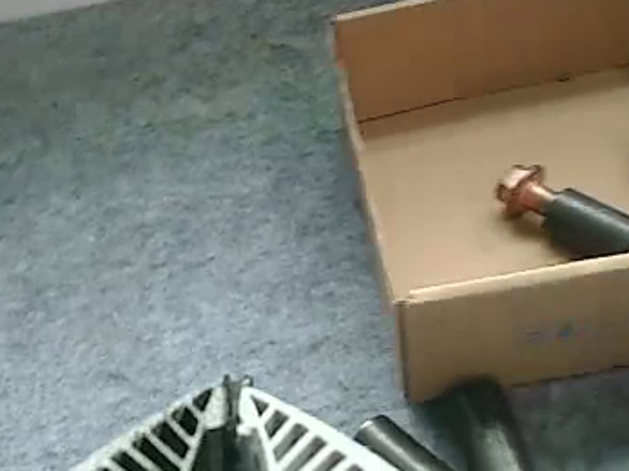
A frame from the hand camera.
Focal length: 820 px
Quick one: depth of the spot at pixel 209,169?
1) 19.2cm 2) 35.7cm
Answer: 2
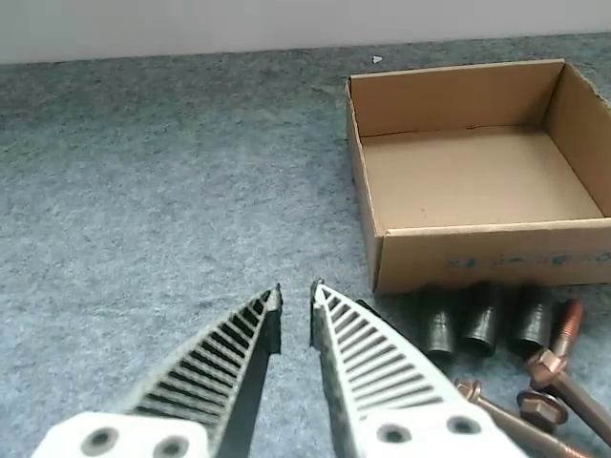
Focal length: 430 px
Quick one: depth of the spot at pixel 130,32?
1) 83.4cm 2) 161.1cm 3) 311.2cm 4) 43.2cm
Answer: 4
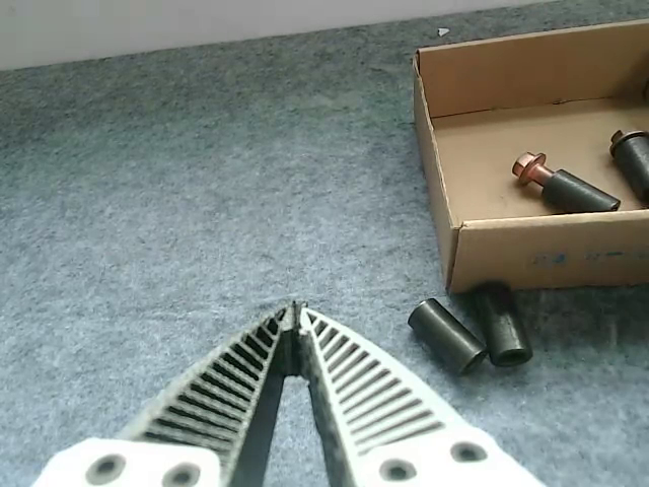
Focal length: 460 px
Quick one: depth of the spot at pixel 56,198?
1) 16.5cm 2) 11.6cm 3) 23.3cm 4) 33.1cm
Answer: 4
